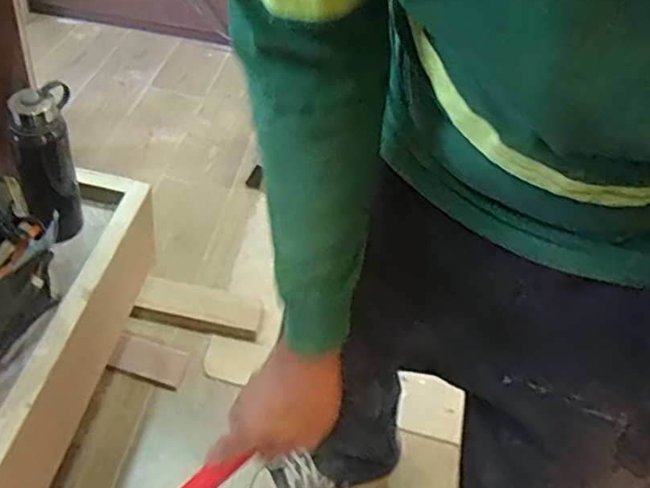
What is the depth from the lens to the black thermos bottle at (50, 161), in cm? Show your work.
Edges: (43, 84), (58, 243)
Actual size across the view ≈ 25.4 cm
Apparent size = √((58 - 43)² + (243 - 84)²) = 160 px
Focal length ≈ 600 px
Depth = focal length × actual size / apparent size = 600 × 25.4 / 160 = 95.2 cm
